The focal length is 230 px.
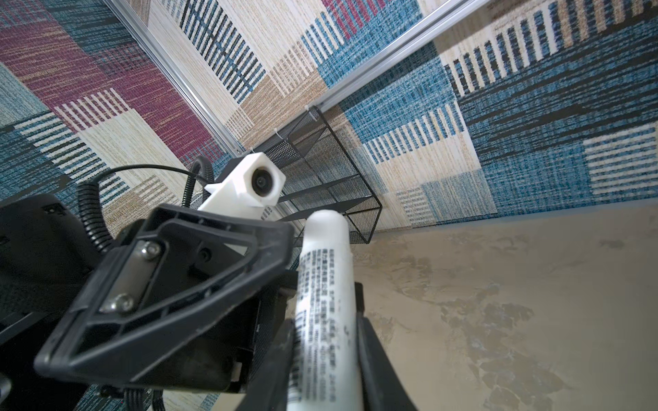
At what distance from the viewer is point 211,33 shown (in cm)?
56.0

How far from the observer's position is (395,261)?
0.56 m

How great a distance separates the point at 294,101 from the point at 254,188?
18.05 inches

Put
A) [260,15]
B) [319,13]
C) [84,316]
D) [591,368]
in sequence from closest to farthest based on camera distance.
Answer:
[84,316]
[591,368]
[319,13]
[260,15]

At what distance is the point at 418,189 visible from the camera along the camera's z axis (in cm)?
56.9

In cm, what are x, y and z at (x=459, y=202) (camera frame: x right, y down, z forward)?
(31.1, 0.1, 53.8)

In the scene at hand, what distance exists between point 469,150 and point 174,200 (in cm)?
75.2

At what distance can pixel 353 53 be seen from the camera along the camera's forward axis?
44.7 cm

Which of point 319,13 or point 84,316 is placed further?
point 319,13

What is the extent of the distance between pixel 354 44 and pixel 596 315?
20.62 inches

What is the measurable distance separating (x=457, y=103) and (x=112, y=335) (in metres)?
0.52

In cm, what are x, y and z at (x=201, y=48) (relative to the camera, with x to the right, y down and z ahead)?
(-32.2, -37.6, 60.1)

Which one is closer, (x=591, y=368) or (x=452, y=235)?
(x=591, y=368)

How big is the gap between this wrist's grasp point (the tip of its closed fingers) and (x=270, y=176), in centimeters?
12.1

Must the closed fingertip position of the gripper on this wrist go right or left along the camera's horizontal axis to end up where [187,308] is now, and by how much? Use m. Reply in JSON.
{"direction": "left", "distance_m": 0.046}

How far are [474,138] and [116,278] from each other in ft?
1.75

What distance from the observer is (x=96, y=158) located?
0.56 meters

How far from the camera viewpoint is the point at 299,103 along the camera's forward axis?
572mm

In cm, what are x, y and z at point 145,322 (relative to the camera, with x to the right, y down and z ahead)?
(-6.7, 4.2, 8.6)

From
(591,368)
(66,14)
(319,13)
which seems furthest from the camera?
(66,14)

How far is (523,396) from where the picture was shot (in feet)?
0.92

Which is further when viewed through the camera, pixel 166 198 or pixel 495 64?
pixel 166 198

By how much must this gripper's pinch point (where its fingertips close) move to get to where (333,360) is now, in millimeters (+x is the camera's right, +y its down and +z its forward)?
(4, -6, -25)

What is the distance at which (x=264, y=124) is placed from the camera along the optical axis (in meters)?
0.67

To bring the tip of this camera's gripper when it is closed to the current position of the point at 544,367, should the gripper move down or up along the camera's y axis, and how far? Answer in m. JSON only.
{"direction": "down", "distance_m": 0.141}

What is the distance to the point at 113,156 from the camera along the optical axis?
58.2 cm

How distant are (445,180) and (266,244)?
0.53 m
